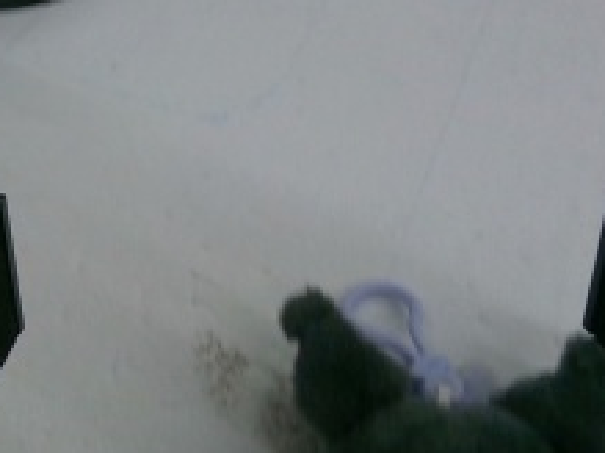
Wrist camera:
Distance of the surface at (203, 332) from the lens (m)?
0.208 metres
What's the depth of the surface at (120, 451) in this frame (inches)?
7.5 inches
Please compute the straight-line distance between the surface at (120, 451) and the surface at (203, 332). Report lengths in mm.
46 millimetres
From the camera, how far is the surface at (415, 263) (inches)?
8.8 inches
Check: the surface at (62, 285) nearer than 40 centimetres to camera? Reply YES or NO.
YES
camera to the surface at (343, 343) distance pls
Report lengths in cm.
17.1 centimetres
